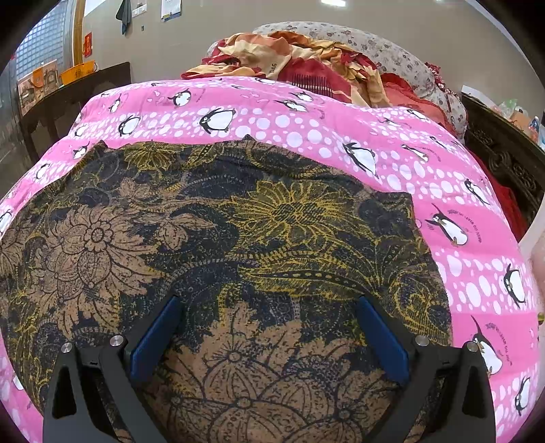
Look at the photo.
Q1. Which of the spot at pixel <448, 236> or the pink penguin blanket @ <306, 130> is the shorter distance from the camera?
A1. The spot at pixel <448, 236>

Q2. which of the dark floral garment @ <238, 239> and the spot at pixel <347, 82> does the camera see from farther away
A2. The spot at pixel <347, 82>

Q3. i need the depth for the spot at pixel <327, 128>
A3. 23.1 cm

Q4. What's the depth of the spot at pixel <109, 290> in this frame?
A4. 9.8 cm

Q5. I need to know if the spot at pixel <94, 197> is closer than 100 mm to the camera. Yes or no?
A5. No

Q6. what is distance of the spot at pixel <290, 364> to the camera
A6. 8.4 cm

